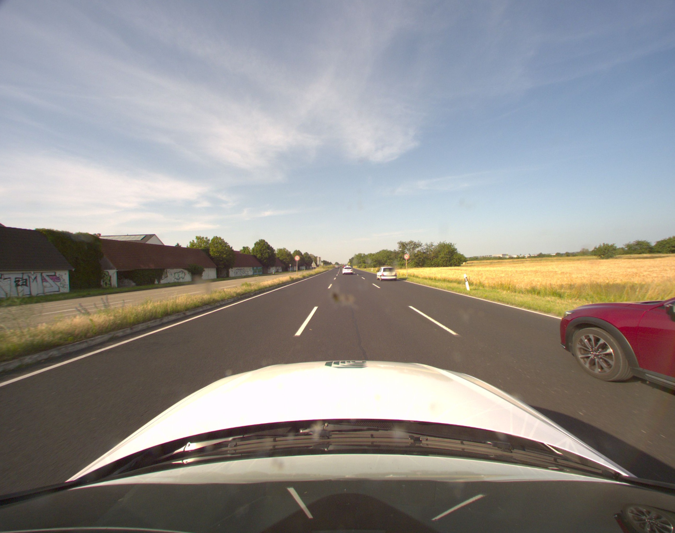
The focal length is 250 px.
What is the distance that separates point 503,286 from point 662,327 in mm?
14365

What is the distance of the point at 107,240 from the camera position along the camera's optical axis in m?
33.8

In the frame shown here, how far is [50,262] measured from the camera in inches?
978

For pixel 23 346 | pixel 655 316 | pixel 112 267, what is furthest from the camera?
pixel 112 267

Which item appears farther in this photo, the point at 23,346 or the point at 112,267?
the point at 112,267

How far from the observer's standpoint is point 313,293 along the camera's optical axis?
14119mm

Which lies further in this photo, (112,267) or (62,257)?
(112,267)

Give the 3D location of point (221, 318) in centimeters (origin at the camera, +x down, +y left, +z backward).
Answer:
(160, 367, -767)

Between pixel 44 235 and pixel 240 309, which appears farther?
pixel 44 235

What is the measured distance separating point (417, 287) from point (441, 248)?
5831 cm

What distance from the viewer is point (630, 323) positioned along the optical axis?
2967 mm

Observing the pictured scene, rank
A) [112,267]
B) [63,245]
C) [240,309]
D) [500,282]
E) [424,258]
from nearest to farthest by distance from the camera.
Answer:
[240,309] < [500,282] < [63,245] < [112,267] < [424,258]

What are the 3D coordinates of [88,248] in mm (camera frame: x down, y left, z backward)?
(-1963, 31100, -30939)

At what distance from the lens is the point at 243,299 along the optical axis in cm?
1215

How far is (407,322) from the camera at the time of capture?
673cm

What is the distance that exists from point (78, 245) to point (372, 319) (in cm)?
3942

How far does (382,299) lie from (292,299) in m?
4.20

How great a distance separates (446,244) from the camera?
7225cm

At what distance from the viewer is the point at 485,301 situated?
1016cm

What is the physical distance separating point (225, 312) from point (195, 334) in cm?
292

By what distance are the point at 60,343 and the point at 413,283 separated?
64.0 ft

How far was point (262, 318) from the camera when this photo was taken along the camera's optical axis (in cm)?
738

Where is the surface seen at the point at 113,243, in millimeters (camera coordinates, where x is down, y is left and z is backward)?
(-2899, 31057, -34257)
